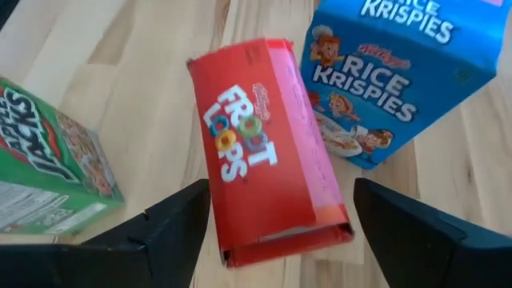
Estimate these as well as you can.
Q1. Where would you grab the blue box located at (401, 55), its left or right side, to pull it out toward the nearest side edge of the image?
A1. right

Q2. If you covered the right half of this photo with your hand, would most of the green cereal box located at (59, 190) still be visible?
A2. yes

